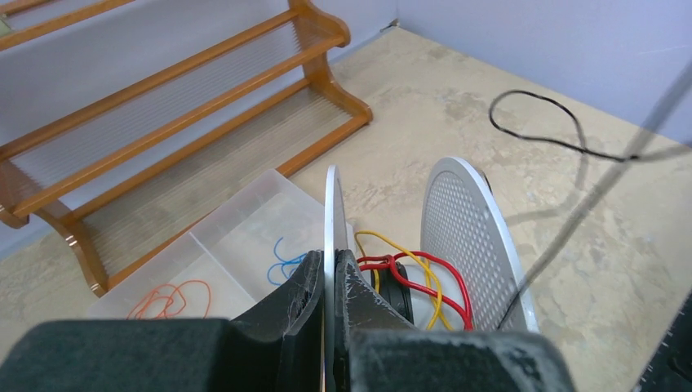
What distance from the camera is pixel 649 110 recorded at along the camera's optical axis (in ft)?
1.880

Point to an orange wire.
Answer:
(167, 298)

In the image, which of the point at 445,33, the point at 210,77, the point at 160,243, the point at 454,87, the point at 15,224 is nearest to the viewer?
the point at 15,224

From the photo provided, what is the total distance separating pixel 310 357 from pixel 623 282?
1.623 ft

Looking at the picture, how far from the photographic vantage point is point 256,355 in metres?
0.043

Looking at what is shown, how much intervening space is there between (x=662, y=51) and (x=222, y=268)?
716 millimetres

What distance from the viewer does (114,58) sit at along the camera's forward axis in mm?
506

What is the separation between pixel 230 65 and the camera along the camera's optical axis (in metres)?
0.585

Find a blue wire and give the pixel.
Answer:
(286,261)

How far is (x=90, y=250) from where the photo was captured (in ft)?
1.668

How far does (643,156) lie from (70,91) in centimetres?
85.8

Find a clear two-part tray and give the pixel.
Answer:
[237, 224]

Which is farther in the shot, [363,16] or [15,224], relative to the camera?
[363,16]

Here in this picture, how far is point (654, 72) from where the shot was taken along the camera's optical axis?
0.540 metres

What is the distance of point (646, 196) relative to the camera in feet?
1.619

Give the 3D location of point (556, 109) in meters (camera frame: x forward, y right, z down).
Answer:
(0.619, 0.366, -0.161)

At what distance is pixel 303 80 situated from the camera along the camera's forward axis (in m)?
0.710

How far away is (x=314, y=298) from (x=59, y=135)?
551 mm

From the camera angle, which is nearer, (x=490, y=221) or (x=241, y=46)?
(x=490, y=221)

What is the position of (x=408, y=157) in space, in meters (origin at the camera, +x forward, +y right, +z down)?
(0.583, 0.095, -0.070)
